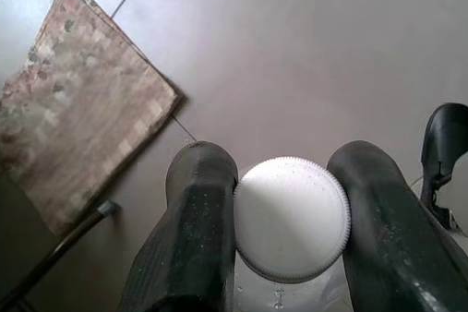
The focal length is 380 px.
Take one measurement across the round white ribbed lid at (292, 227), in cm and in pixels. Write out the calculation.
Real size ≈ 2.9 cm
Opposite edges: (292, 157), (292, 282)
Apparent size = 282 - 157 = 125 px
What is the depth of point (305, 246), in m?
0.08
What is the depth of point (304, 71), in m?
0.62
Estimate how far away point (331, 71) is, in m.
0.61
